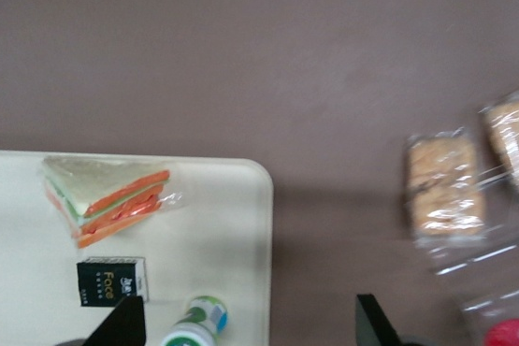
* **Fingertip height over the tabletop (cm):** 26.3
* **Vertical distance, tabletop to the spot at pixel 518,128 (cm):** 3.0
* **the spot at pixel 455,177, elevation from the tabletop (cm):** 3.9
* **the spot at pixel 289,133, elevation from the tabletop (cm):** 0.0
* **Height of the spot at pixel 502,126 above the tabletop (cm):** 2.6
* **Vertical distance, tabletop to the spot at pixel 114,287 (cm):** 3.2
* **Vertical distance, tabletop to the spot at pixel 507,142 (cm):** 2.9
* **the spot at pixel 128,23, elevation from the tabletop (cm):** 0.0
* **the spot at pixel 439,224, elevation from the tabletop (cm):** 5.6
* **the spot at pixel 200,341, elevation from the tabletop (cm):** 11.1
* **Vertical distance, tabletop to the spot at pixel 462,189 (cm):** 4.5
